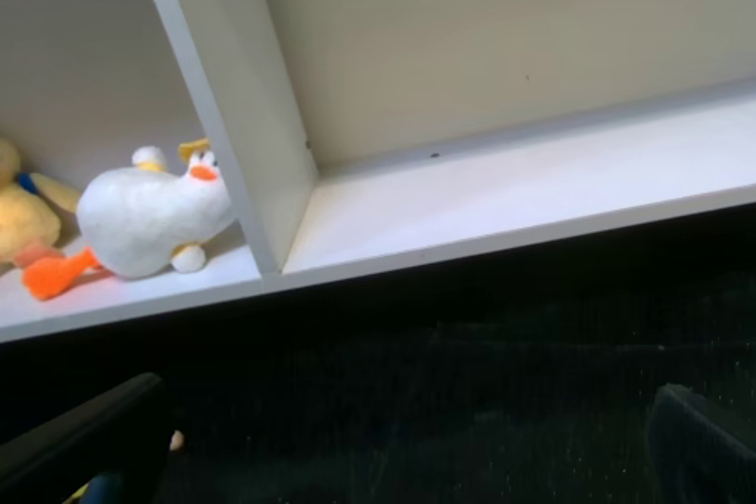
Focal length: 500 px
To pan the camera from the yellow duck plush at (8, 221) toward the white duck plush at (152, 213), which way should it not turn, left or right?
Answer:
left
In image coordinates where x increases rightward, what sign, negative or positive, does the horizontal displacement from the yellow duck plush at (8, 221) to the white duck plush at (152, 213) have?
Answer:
positive
